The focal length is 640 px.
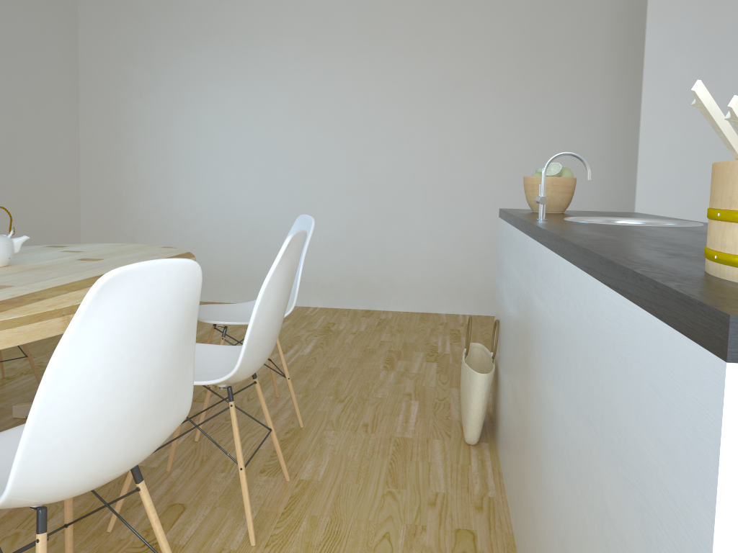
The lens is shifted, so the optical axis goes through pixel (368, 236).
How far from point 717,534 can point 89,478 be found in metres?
1.06

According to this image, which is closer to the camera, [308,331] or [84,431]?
[84,431]

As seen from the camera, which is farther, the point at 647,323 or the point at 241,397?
the point at 241,397

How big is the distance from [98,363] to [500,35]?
178 inches

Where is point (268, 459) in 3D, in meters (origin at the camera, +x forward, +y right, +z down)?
(2.40, -0.38, 0.84)

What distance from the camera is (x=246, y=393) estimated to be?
3.14 m

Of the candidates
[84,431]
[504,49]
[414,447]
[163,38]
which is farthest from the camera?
[163,38]

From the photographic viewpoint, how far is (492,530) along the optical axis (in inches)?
76.8

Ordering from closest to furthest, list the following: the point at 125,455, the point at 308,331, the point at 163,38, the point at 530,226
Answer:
1. the point at 125,455
2. the point at 530,226
3. the point at 308,331
4. the point at 163,38

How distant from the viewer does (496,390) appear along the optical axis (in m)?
2.72

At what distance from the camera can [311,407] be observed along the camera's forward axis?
9.76 ft

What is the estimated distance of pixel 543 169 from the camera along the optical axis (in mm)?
1994

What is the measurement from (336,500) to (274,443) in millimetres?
281

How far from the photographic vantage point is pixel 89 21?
539cm

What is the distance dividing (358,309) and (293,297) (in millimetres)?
2625

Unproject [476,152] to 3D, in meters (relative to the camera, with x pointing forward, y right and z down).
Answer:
(5.08, 0.85, -0.67)

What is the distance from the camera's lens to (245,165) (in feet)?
17.4

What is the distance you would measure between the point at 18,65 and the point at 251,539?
419 cm

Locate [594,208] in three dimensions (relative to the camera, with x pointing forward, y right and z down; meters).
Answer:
(5.00, 1.77, -0.22)

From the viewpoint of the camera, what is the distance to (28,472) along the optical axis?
1.07 meters

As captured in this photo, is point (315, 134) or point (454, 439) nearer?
point (454, 439)

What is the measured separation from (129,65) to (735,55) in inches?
176

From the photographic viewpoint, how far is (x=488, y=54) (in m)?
5.01
